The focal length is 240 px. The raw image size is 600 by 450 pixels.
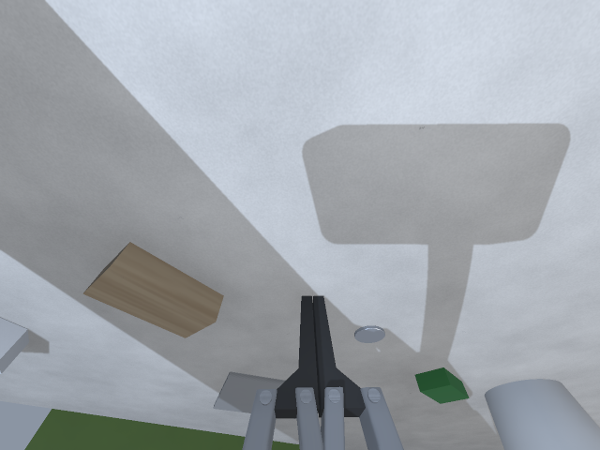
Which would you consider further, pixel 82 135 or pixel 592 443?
pixel 592 443

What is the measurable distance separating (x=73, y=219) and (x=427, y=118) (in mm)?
136

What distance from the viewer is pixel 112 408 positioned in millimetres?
271

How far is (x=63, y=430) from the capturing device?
0.478 meters

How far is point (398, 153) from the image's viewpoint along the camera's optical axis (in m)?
0.079

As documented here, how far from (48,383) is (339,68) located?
347 mm

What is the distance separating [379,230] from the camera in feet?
0.326

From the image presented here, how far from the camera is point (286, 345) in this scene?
6.53 inches

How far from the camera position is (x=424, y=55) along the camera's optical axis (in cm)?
6.2

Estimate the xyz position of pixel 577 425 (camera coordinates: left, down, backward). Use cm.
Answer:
(-19.1, 13.8, -16.8)

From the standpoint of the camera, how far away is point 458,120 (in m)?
0.072

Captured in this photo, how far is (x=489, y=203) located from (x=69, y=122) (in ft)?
0.473

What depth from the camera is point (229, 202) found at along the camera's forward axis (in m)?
0.093

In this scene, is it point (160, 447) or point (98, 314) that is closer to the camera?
point (98, 314)

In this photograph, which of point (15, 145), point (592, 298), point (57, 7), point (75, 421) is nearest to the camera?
point (57, 7)

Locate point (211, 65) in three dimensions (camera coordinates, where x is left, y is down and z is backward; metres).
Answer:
(0.024, -0.042, -0.065)
